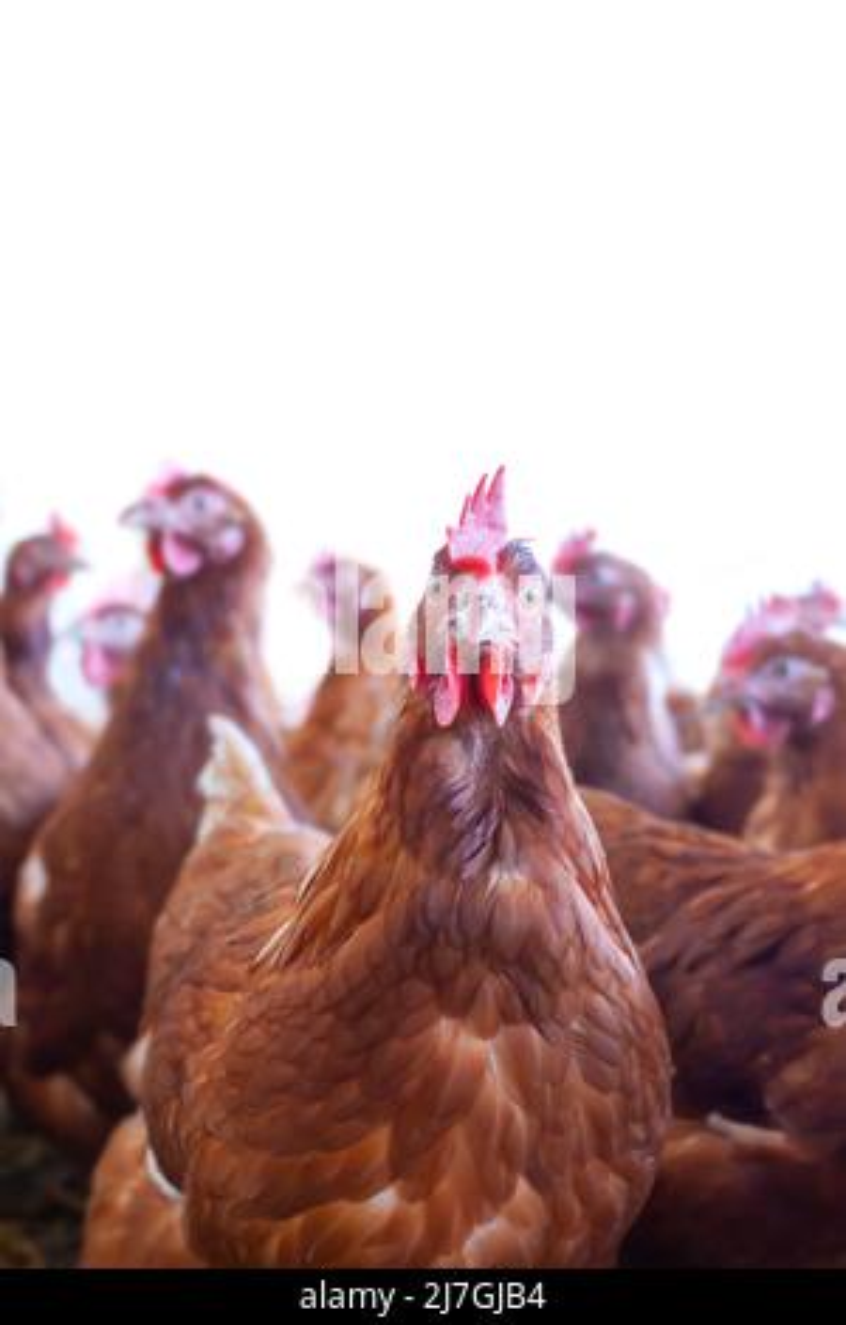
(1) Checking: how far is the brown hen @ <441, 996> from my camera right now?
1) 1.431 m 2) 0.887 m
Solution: 2) 0.887 m
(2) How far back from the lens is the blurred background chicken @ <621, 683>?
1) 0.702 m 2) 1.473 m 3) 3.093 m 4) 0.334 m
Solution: 2) 1.473 m
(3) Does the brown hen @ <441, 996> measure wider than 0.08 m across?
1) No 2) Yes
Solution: 2) Yes
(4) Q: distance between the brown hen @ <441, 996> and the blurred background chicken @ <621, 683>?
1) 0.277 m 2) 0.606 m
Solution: 2) 0.606 m
